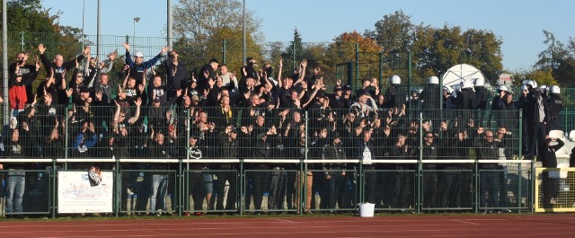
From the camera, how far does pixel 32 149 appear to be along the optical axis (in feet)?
71.1

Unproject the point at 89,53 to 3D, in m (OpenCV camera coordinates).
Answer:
(-4.29, -1.42, 24.05)

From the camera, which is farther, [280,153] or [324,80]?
[324,80]

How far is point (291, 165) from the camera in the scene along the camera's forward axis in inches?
925

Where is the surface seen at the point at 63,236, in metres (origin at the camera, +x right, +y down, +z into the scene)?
(-3.70, 1.94, 18.36)

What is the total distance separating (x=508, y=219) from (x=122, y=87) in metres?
8.59

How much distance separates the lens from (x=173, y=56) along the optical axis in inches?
949

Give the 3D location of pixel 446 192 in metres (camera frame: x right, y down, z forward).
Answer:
(3.46, 1.61, 24.28)

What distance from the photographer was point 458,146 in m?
24.3

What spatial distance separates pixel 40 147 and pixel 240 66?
10041 millimetres

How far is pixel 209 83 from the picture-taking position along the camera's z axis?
77.5 ft

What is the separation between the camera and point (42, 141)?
2164 centimetres

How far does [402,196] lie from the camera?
24.0m

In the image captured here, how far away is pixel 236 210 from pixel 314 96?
11.0ft

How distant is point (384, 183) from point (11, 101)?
800 centimetres

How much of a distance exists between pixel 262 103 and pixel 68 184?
4.34m

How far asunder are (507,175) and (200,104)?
700 centimetres

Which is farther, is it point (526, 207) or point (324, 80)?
point (324, 80)

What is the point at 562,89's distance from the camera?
31984 mm

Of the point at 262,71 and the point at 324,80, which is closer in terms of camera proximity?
the point at 262,71

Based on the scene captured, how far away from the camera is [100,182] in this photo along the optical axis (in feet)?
72.5
